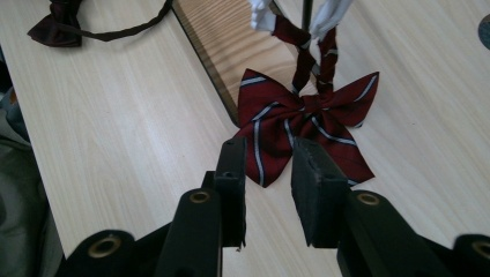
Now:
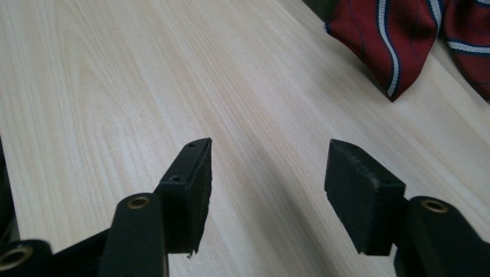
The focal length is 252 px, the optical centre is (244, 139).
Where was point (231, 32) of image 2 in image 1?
[182, 127]
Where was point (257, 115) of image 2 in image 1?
[192, 186]
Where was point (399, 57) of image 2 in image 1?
[267, 168]
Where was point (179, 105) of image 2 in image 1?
[149, 174]
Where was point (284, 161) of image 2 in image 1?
hidden
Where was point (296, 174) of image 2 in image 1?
hidden
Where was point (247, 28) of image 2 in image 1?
[193, 124]
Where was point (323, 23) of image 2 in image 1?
[238, 127]
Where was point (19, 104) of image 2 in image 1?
[51, 161]
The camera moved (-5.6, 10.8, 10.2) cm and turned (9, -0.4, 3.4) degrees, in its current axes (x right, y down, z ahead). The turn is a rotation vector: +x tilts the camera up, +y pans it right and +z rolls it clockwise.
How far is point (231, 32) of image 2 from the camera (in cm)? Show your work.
Match in image 1: (182, 127)
Lens distortion: small
Without the rotation = (182, 127) rotated by (-9, 0.4, -3.4) degrees = (184, 170)
Shift in y = 170 - 32 = 138 px
Pixels from centre = 170 - 139 = 31 px
Depth = (focal length · move down - pixels from centre · move ahead) / shift = (252 · 10.8 - 31 · 10.2) / 138 = (2721.6 - 316.2) / 138 = 2405.4 / 138 = 17.4 cm
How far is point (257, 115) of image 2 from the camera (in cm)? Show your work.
Match in image 1: (192, 186)
Lens distortion: small
Without the rotation = (192, 186) rotated by (-9, 0.4, -3.4) degrees = (196, 232)
Shift in y = 232 - 115 = 117 px
Pixels from centre = 232 - 139 = 93 px
Depth = (focal length · move down - pixels from centre · move ahead) / shift = (252 · 10.8 - 93 · 10.2) / 117 = (2721.6 - 948.6) / 117 = 1773 / 117 = 15.2 cm
